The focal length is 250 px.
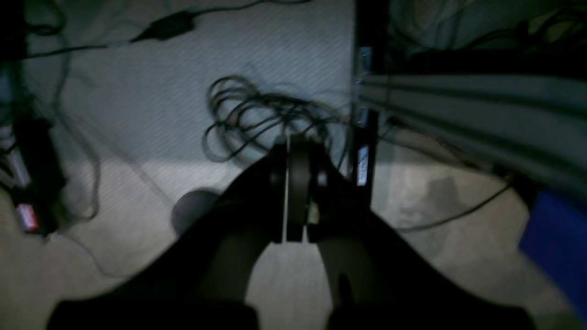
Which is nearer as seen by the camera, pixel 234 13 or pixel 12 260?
pixel 234 13

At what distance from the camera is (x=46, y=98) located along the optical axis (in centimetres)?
30.4

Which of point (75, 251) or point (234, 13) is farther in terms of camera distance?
point (75, 251)

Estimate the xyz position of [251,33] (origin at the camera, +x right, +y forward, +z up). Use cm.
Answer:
(-5.0, 26.4, 14.3)

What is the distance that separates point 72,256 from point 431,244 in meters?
0.54

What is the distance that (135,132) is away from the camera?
1.021 feet

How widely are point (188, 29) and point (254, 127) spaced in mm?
124

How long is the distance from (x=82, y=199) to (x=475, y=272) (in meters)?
0.56

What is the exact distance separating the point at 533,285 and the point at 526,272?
0.03 metres

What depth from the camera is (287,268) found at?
1.176ft

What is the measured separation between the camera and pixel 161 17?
0.26 m

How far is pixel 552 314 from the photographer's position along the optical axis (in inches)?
14.01

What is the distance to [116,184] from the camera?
338 mm

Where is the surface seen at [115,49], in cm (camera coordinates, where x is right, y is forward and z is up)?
(-20.7, 27.9, 13.4)

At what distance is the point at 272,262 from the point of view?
1.172 ft

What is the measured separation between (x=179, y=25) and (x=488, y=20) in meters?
0.33

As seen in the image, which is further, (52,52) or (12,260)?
(12,260)

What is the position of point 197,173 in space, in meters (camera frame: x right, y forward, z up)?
(-0.131, 0.325, -0.007)

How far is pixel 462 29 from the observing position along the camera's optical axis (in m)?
0.26

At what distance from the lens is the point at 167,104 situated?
11.69 inches

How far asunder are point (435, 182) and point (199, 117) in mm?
302
